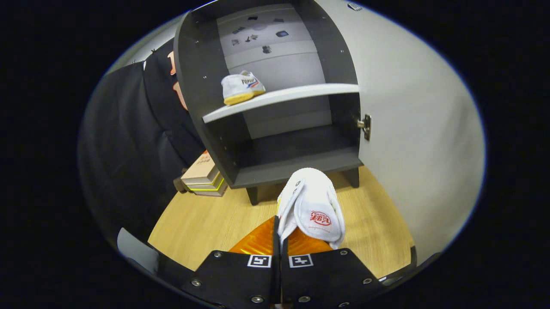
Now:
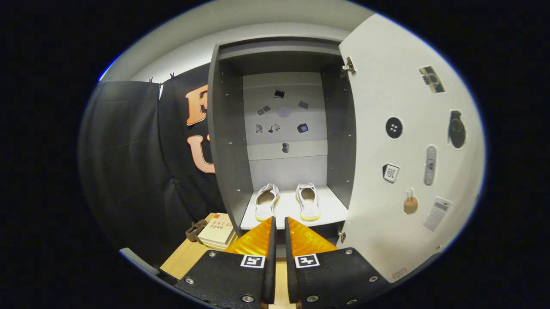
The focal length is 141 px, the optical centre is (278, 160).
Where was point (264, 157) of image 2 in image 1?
[244, 62]
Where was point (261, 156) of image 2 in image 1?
[241, 61]
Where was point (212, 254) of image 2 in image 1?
on the gripper
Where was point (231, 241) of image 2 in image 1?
[221, 174]
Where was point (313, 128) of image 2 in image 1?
[293, 33]
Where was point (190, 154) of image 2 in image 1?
[178, 100]
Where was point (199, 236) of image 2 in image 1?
[184, 177]
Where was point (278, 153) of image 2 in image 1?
[259, 55]
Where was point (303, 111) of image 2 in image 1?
[279, 23]
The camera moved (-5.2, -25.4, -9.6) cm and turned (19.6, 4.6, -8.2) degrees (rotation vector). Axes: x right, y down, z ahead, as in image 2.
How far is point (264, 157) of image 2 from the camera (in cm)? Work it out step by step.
Match in image 1: (244, 62)
Lens distortion: too large to triangulate
Depth ≈ 59.2 cm
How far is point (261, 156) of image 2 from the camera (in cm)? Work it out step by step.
Match in image 1: (241, 61)
Lens distortion: too large to triangulate
Depth ≈ 59.1 cm
